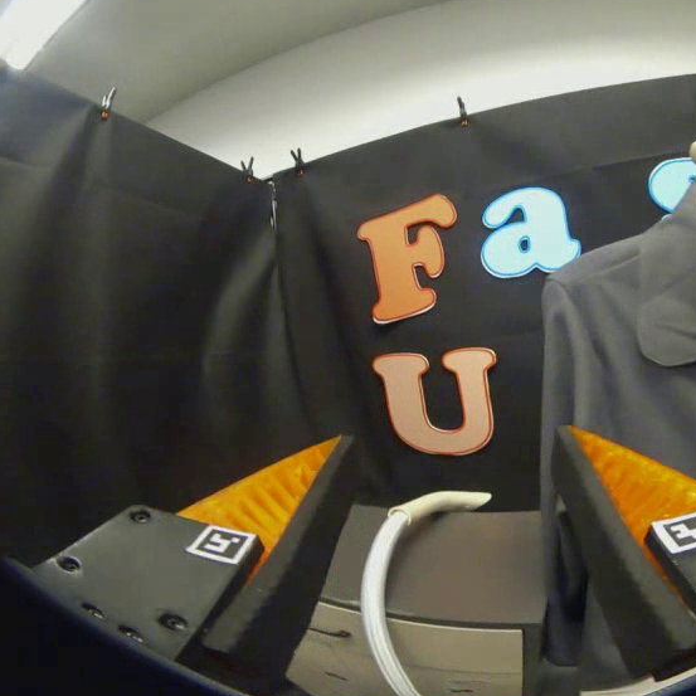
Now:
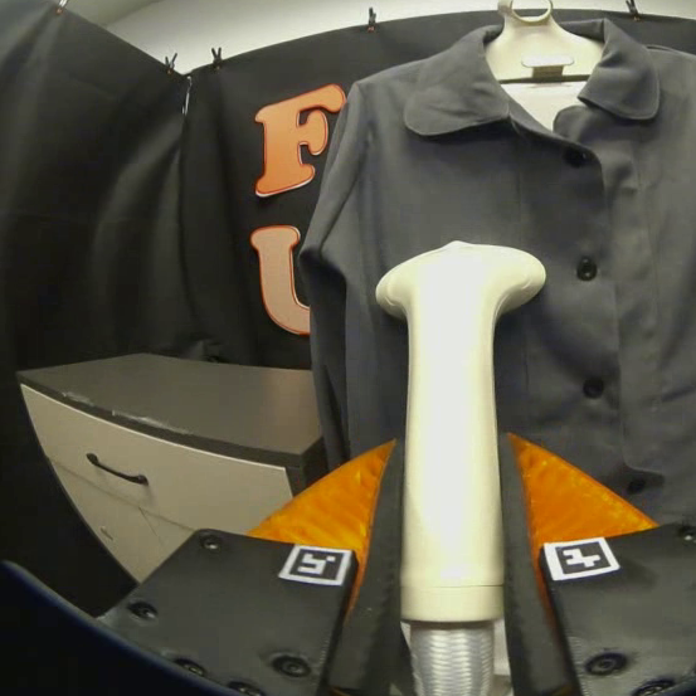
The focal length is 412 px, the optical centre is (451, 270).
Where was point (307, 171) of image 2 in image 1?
[428, 296]
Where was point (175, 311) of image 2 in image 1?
[297, 435]
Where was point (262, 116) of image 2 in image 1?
[365, 232]
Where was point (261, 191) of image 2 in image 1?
[378, 318]
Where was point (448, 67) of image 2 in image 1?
[675, 266]
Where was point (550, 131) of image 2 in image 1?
out of view
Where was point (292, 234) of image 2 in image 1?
[420, 364]
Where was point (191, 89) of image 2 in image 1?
[277, 197]
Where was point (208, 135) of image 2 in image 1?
[305, 251]
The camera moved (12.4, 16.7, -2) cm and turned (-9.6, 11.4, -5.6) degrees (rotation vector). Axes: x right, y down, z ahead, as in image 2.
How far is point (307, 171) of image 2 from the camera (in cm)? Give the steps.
Match in image 1: (428, 296)
Lens distortion: too large to triangulate
Estimated depth: about 101.3 cm
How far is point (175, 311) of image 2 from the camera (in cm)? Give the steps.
Match in image 1: (297, 435)
Lens distortion: too large to triangulate
Estimated depth: about 98.1 cm
